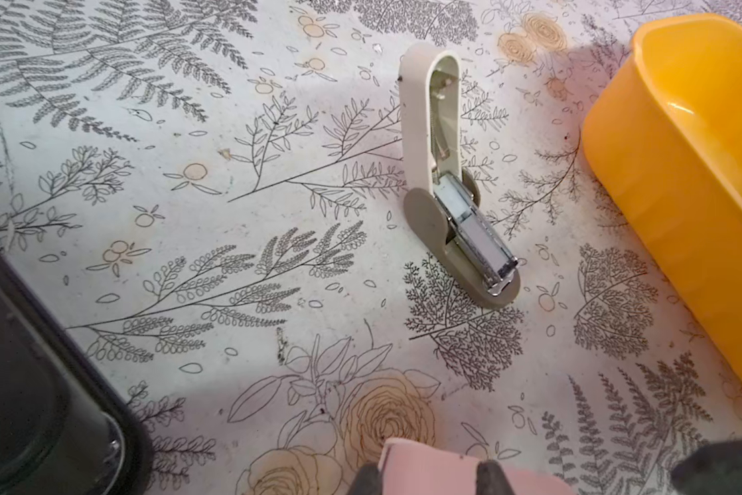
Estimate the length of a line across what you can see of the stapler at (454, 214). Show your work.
Actual size ~ 10.8 cm
Endpoints: (406, 51), (481, 306)
Apparent size = sqrt((481 - 406)**2 + (306 - 51)**2) = 266 px
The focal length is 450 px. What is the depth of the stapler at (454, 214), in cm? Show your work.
Depth = focal length * actual size / apparent size = 450 * 10.8 / 266 = 18.3 cm
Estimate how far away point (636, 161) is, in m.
0.25
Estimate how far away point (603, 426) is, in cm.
20.4
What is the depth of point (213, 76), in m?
0.21
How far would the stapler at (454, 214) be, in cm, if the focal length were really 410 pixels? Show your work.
Depth = focal length * actual size / apparent size = 410 * 10.8 / 266 = 16.6 cm
